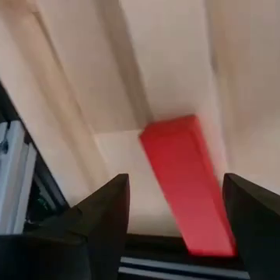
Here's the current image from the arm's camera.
<question>how much do we translate the arm in the plane normal to the approach direction to target the long red bar @ (187, 185)</question>
<answer>0.007 m right and 0.016 m down.</answer>
<question>How deep is the long red bar @ (187, 185) relative to the fingertips, in the gripper's pointing direction?</question>
<answer>About 0.025 m.</answer>
